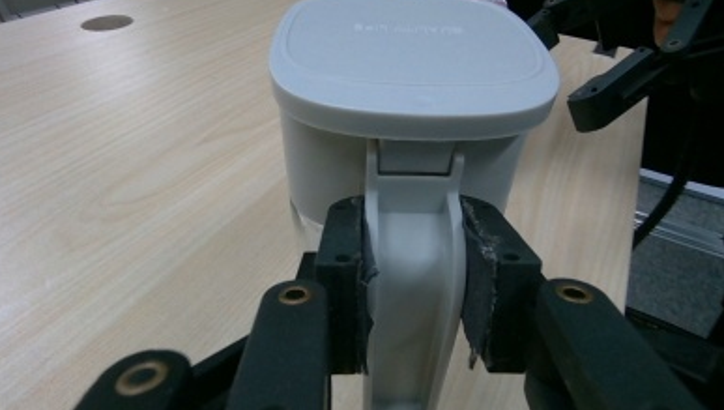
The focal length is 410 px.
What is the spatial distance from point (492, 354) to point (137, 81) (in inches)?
13.87

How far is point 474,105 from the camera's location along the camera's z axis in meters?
0.079

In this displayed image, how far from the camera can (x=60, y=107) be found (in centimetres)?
29.6

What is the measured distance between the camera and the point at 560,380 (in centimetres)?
6.5

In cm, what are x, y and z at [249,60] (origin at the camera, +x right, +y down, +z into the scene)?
(-10.1, -13.0, 36.7)

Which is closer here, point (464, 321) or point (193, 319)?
point (464, 321)

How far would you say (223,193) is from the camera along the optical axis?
0.750 feet

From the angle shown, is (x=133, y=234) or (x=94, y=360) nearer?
(x=94, y=360)

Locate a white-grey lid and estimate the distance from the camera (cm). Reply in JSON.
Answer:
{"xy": [410, 51], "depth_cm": 9.2}

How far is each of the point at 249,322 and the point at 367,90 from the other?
12.2 centimetres

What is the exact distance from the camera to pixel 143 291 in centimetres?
18.0

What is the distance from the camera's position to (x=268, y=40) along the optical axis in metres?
0.405

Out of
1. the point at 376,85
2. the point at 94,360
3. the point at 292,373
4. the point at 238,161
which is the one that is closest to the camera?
the point at 292,373

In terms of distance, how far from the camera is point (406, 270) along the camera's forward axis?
87 mm

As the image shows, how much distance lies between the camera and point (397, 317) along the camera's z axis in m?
0.091

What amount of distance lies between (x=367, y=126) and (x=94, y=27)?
47.2cm

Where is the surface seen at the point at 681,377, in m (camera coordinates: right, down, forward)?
(0.050, 0.027, 0.062)

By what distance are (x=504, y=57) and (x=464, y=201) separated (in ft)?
0.111
